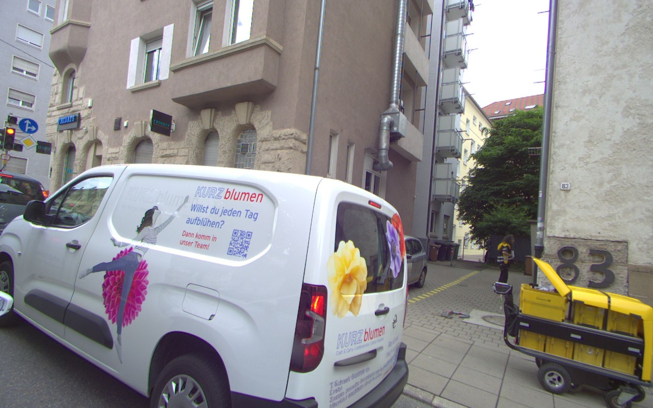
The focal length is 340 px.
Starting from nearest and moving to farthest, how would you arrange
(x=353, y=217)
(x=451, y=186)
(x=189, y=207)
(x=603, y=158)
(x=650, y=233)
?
(x=353, y=217) → (x=189, y=207) → (x=650, y=233) → (x=603, y=158) → (x=451, y=186)

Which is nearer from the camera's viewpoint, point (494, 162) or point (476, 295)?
point (476, 295)

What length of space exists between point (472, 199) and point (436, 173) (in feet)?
19.0

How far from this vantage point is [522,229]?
17.7 meters

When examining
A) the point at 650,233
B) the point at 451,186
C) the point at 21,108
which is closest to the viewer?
the point at 650,233

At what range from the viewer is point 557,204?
508cm

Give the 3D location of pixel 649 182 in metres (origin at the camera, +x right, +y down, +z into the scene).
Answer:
(4.34, -0.40, 4.54)

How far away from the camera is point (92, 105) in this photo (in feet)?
44.2

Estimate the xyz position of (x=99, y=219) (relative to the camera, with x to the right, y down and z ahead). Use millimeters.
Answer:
(-2267, 56, 3332)

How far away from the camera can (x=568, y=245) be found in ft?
16.0

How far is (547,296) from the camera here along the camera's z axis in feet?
13.1

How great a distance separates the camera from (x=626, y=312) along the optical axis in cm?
369

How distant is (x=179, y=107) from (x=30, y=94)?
29.0m

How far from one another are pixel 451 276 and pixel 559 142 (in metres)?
8.29

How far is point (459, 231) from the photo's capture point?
32687 millimetres

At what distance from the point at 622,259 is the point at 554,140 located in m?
1.94

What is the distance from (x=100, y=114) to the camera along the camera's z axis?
13.1 m

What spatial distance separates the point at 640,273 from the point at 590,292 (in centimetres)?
136

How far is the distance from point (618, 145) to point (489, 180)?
1950 cm

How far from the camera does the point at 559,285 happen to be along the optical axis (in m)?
4.21

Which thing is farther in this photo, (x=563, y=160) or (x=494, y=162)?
(x=494, y=162)

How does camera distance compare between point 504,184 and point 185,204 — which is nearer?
point 185,204

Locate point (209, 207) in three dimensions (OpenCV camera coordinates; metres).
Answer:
(-0.80, -0.04, 2.26)
